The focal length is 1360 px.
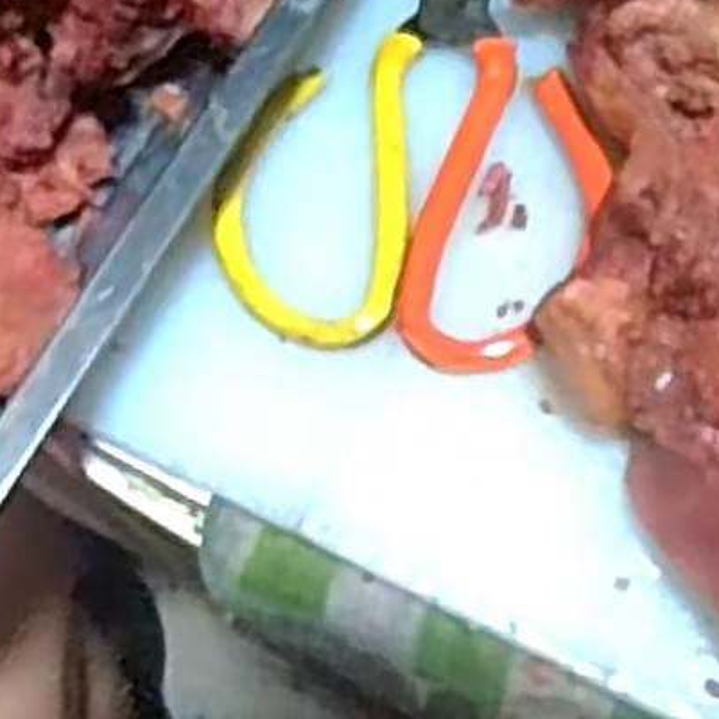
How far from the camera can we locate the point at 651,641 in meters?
0.37

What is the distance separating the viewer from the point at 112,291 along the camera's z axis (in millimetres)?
359

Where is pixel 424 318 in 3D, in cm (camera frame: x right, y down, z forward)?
(1.9, -1.2, 39.5)

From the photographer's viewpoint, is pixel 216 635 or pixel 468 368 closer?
pixel 468 368

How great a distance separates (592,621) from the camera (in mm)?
374

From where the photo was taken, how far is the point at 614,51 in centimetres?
39.0

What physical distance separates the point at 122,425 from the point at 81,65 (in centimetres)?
10.4

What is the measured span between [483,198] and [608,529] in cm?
10.7

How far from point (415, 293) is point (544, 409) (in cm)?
5.1

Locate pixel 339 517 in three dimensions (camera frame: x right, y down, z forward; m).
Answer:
(-0.005, 0.045, 0.392)

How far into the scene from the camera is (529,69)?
0.43 m

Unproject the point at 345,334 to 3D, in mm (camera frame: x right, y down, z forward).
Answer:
(-4, -7, 396)

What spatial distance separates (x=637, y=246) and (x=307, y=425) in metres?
0.11

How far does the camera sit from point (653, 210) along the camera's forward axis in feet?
1.15

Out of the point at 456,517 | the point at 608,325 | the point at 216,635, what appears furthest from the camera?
the point at 216,635

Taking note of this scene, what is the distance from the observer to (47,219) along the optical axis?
1.320 feet

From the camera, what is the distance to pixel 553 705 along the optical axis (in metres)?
0.39

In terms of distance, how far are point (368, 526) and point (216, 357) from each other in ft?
0.23

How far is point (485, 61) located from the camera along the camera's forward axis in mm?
418

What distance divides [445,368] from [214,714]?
0.70m

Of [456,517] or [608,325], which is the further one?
[456,517]

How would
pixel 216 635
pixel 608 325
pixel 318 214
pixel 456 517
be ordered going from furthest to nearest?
pixel 216 635, pixel 318 214, pixel 456 517, pixel 608 325

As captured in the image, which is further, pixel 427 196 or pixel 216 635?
pixel 216 635
